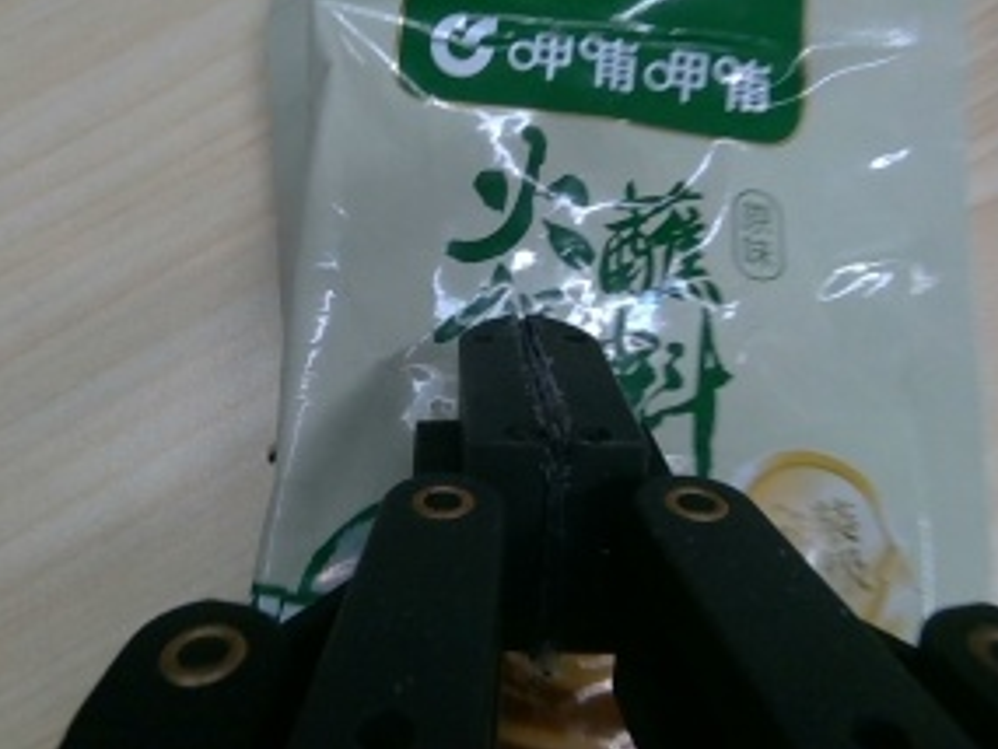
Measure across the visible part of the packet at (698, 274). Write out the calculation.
Actual size ≈ 11.8 cm
Opposite edges: (281, 274), (964, 274)
Size in pixels = 964 - 281 = 683 px
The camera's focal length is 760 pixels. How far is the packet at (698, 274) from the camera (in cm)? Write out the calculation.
Depth = focal length * actual size / size in pixels = 760 * 11.8 / 683 = 13.1 cm
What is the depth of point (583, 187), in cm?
13.1
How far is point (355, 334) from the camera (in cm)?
12.3
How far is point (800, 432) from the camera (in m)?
0.118
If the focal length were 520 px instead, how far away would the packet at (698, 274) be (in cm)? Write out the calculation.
Depth = focal length * actual size / size in pixels = 520 * 11.8 / 683 = 9.0 cm
